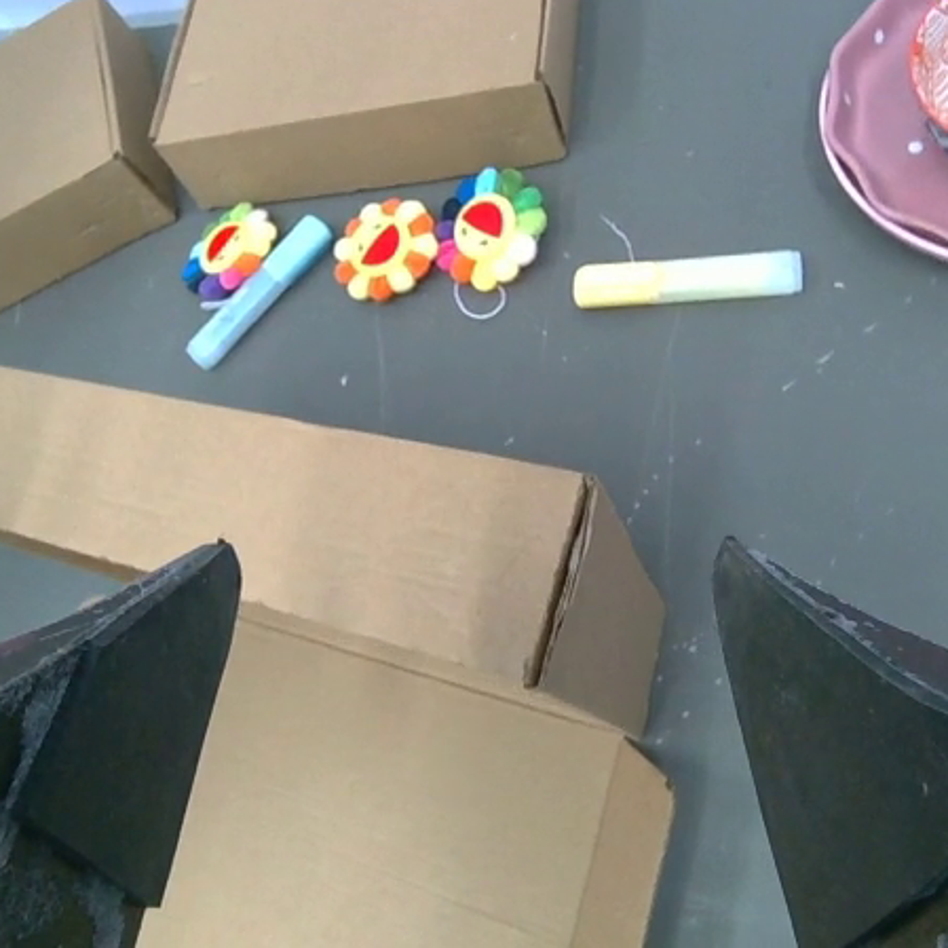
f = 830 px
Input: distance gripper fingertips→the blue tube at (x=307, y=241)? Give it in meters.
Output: approximately 0.412 meters
